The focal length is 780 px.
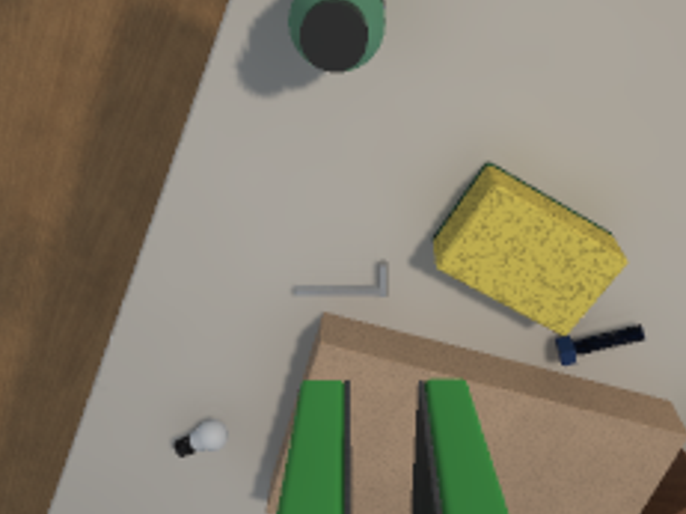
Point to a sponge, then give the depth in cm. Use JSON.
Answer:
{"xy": [527, 251], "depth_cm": 45.6}

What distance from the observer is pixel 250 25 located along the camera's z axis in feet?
1.451

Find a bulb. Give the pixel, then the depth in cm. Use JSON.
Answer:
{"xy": [203, 438], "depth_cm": 55.5}

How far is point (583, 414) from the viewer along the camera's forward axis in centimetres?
50.9

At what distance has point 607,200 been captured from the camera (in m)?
0.481

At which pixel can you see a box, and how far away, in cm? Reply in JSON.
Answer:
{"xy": [536, 435], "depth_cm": 51.9}

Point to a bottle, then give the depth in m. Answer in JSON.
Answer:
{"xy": [340, 13], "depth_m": 0.340}

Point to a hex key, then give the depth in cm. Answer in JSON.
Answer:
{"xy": [351, 289], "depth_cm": 51.1}

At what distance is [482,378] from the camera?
507mm

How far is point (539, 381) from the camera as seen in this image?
523mm

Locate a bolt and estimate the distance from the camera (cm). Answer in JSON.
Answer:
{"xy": [595, 343], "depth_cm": 51.4}
